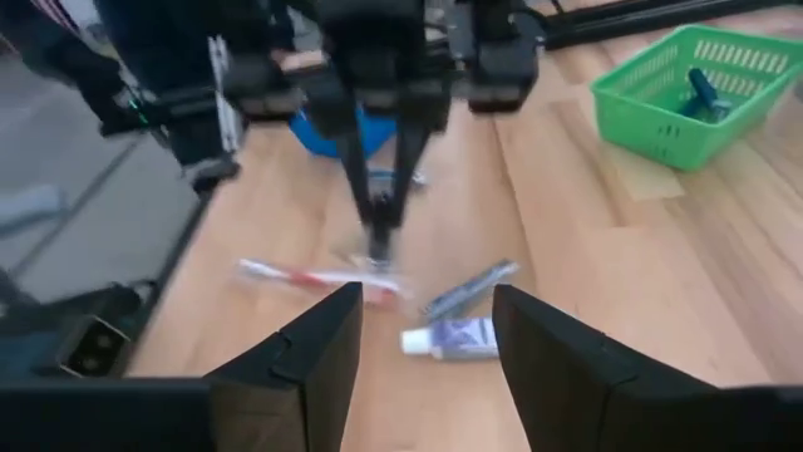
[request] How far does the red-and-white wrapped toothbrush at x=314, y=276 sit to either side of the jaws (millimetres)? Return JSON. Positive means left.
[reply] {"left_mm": 83}
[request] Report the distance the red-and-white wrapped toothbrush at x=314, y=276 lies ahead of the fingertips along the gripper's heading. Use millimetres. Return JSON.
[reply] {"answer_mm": 217}
